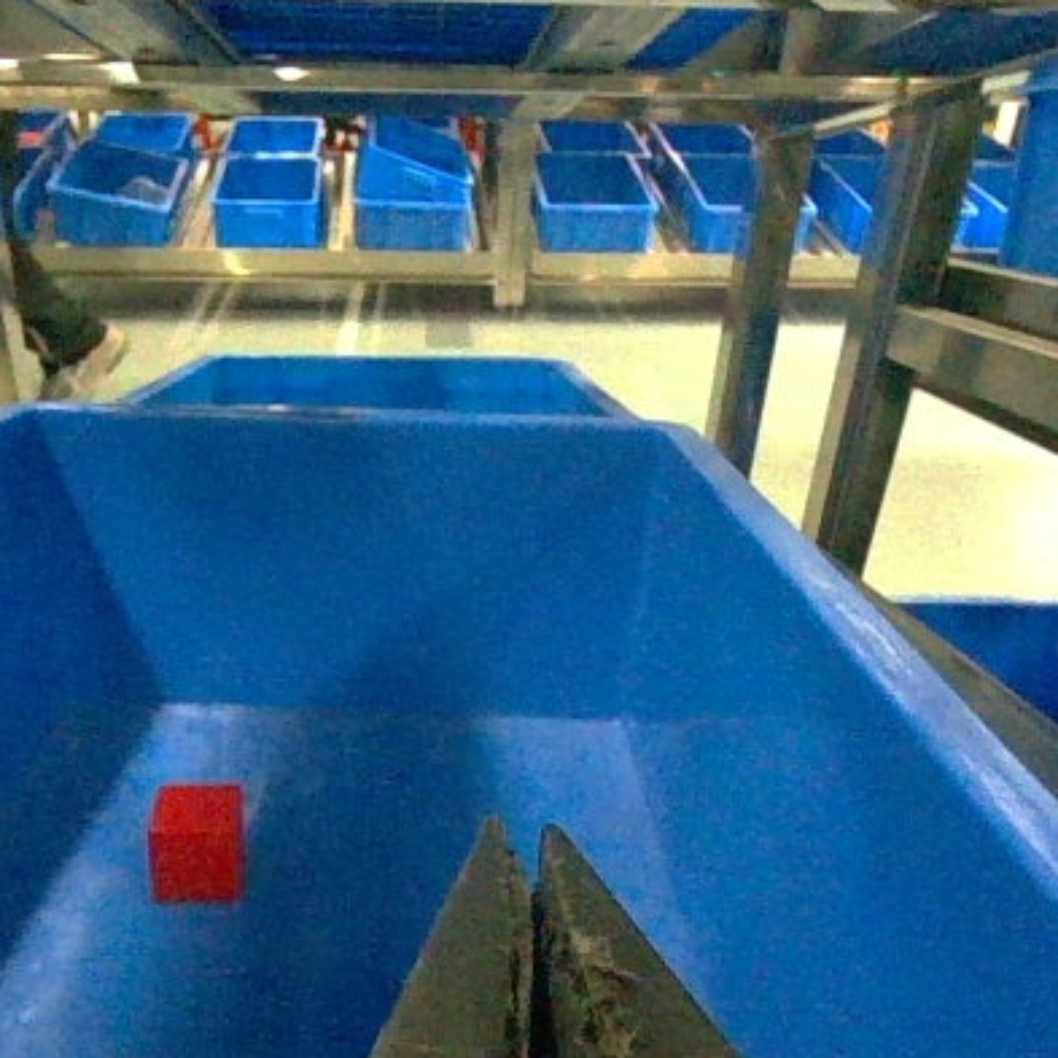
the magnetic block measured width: 3.8 centimetres
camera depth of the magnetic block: 43.5 centimetres
